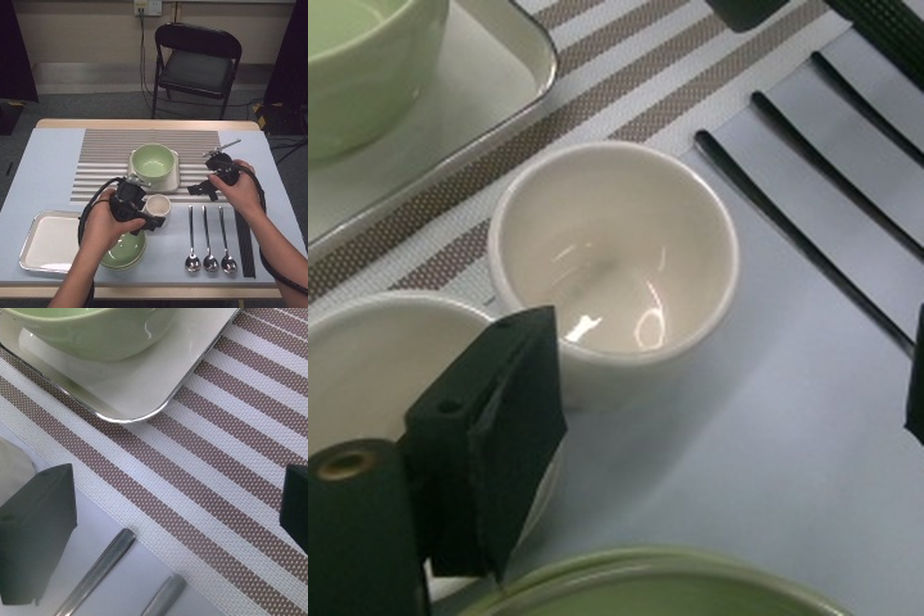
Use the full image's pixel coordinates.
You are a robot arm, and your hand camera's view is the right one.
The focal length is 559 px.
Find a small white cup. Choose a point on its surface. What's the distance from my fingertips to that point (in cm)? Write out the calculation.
Where the fingertips would meet: at (731, 345), depth ≈ 11.4 cm
Small white cup: at (614, 257), depth ≈ 19.7 cm
Ahead = object depth − fingertip depth = 19.7 − 11.4 = 8.3 cm
Right of the fingertips ≈ -3.4 cm
Down from the fingertips ≈ -2.5 cm
Distance = √(ahead² + right² + down²) = √(8.3² + (-3.4)² + (-2.5)²) = 9.3 cm
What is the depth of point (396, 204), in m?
0.191
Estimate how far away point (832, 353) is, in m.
0.216
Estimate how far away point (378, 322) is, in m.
0.122
